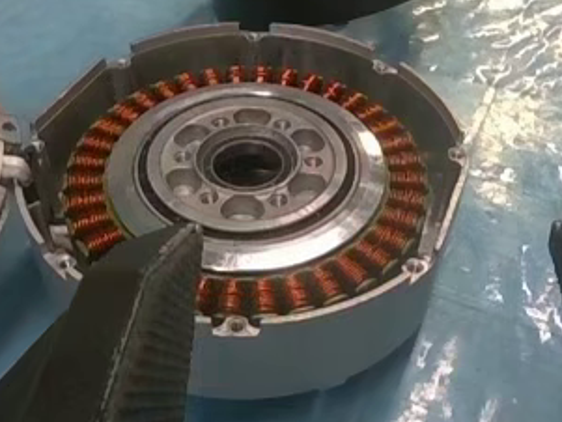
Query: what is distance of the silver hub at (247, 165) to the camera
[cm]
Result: About 16.4 centimetres
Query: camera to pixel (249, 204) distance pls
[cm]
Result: About 15.3 centimetres
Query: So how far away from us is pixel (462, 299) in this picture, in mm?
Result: About 177 millimetres
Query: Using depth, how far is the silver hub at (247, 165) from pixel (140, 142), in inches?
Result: About 1.0 inches
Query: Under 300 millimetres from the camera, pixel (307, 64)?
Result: Yep
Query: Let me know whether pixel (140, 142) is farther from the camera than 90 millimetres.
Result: Yep
